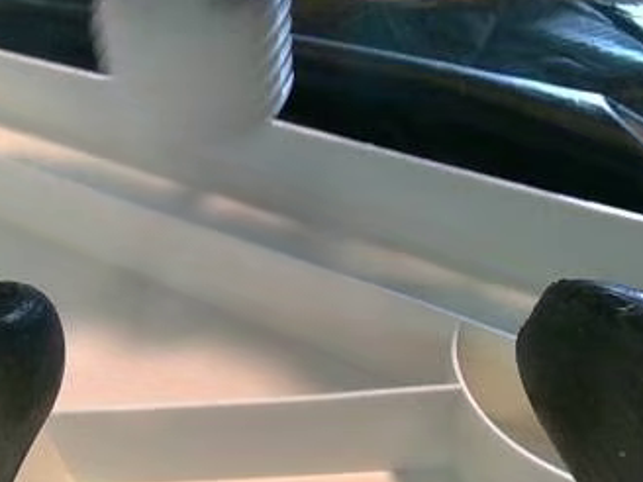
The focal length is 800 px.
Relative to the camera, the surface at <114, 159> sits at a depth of 27.4 cm.
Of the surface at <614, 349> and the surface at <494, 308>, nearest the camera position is the surface at <614, 349>.
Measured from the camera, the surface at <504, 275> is 22.2 cm away.
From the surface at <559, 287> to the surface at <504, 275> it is 12.4 cm.
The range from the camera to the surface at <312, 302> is 21.2 cm.
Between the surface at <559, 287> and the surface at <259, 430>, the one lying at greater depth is the surface at <259, 430>.
